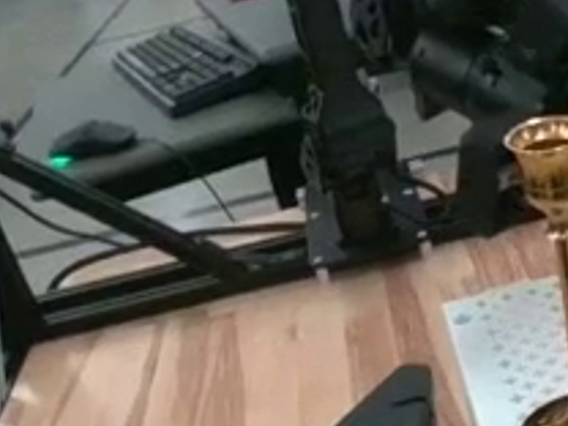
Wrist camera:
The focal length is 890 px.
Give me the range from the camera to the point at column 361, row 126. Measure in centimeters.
I'd estimate 83.4 centimeters.

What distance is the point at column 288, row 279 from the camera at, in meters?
Its depth is about 0.922 meters.

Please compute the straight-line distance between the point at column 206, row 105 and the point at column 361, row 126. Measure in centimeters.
Roughly 53.3 centimeters in a straight line.

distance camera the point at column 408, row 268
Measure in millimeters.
About 876 millimeters.

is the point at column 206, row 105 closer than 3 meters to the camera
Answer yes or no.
Yes

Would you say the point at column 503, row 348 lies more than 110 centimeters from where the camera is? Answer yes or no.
No

